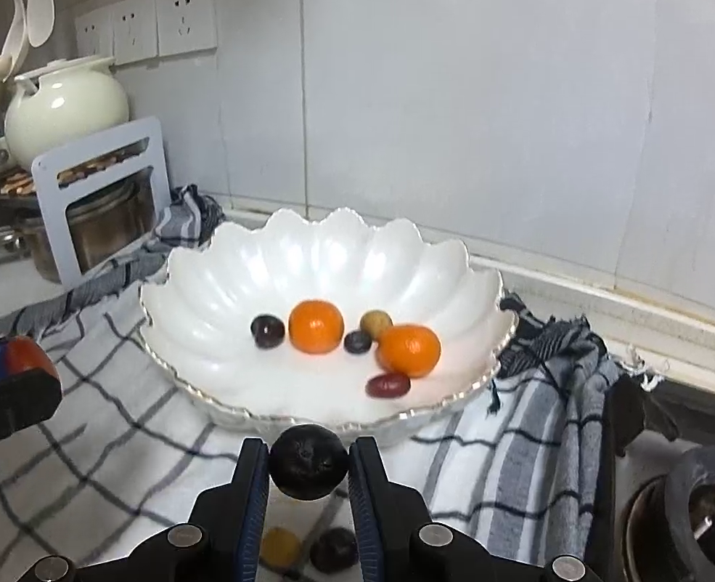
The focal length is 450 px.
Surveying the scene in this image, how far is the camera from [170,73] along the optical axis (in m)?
0.468

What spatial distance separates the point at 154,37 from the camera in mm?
440

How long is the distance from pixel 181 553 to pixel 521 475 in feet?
0.813

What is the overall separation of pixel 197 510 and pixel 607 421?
0.258 m

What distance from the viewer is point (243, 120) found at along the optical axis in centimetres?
47.1

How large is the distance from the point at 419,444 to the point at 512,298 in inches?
7.47

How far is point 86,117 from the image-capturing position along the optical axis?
15.76 inches

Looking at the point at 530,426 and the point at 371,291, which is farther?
the point at 371,291

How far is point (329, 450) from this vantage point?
11.7 centimetres

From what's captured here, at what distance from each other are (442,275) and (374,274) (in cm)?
6.9

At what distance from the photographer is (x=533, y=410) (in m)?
0.301

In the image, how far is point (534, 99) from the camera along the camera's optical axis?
35.4 centimetres

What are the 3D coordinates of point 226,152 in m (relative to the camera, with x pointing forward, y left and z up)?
(0.500, 0.152, 0.168)

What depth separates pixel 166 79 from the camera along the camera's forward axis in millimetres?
473

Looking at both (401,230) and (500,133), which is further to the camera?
(401,230)

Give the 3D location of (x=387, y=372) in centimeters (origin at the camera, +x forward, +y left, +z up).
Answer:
(34.2, -2.3, -6.3)

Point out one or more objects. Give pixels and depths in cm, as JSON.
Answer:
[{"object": "dark round fruit", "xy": [308, 461], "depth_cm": 11.3}]

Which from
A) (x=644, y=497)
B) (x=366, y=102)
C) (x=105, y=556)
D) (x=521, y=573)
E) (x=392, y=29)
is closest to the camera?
(x=521, y=573)
